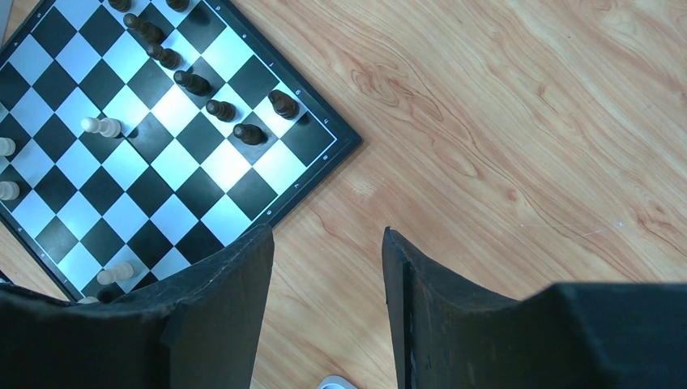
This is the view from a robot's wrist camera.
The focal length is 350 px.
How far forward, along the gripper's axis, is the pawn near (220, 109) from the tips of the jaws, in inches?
5.3 inches

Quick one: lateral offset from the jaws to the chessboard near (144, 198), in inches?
left 6.3 inches

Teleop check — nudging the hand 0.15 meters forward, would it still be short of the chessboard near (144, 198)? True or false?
false

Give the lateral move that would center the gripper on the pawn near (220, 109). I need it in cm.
left 8.5 centimeters

